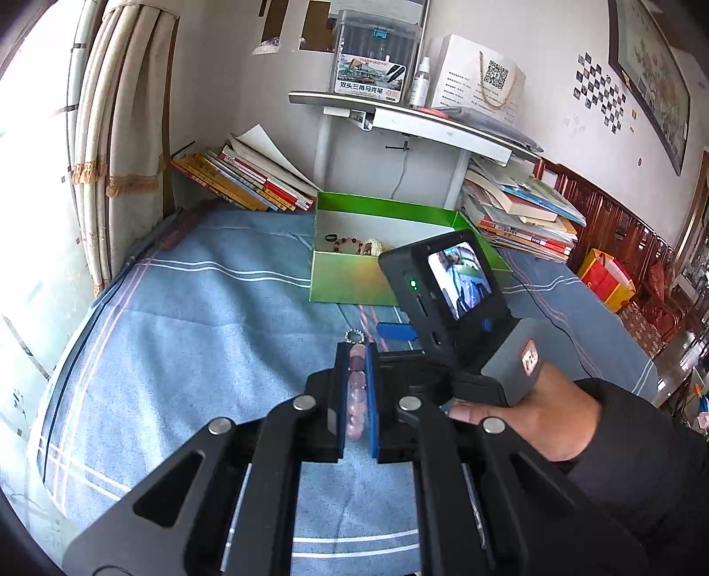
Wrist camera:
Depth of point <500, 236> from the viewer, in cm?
56.4 centimeters.
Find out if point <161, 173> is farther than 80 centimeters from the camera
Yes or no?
No.
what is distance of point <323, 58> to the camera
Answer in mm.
459 millimeters.
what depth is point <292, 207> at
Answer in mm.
516 millimeters.
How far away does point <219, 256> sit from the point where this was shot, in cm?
37.1 centimeters.
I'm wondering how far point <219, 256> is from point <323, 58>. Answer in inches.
19.4 inches.
